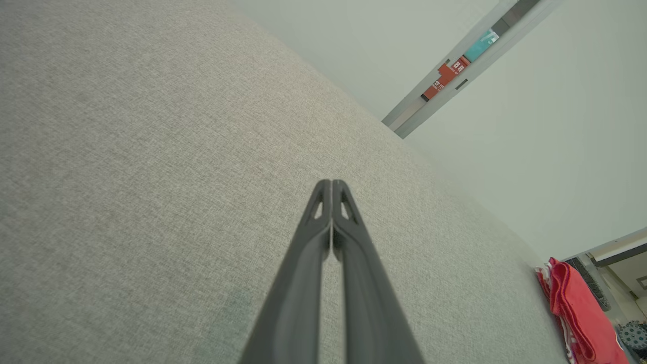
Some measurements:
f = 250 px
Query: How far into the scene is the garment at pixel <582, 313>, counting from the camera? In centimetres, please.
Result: 37.2 centimetres.
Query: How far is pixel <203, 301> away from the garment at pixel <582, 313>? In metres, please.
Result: 0.560 metres.
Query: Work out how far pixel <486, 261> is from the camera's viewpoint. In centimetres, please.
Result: 35.8 centimetres.
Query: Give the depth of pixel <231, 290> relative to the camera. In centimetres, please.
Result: 15.4 centimetres.
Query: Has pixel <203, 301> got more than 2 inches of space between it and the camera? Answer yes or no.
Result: Yes.
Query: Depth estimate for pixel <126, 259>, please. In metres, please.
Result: 0.134 metres.
